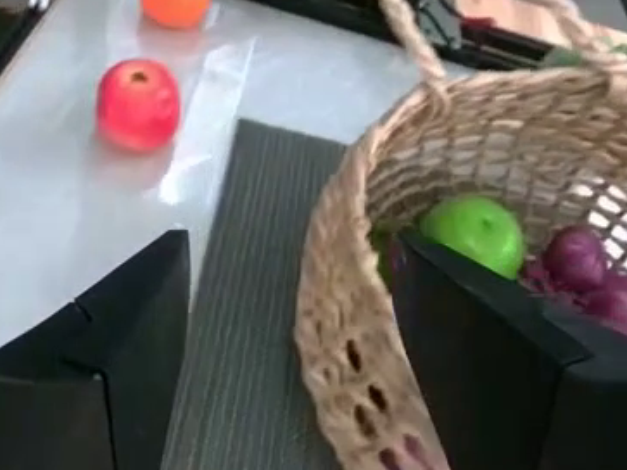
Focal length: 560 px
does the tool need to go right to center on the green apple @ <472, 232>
yes
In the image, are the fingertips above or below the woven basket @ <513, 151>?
In the image, the fingertips are below the woven basket @ <513, 151>.
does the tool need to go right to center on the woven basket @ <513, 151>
yes
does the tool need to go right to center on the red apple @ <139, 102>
no
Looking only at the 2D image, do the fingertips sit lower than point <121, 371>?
No.
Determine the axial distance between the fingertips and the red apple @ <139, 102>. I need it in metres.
Still 0.34 m.
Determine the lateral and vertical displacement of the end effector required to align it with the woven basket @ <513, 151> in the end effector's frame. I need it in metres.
Shift 0.20 m to the right and 0.09 m down.
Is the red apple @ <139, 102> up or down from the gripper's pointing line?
In the gripper frame, the vertical direction toward the red apple @ <139, 102> is down.
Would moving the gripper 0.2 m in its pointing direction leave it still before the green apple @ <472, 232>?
yes
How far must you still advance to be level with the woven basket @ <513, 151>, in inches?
About 13 in.
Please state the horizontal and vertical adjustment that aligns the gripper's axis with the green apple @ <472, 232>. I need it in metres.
To center the green apple @ <472, 232> on the tool axis, the gripper moves 0.15 m to the right and 0.13 m down.
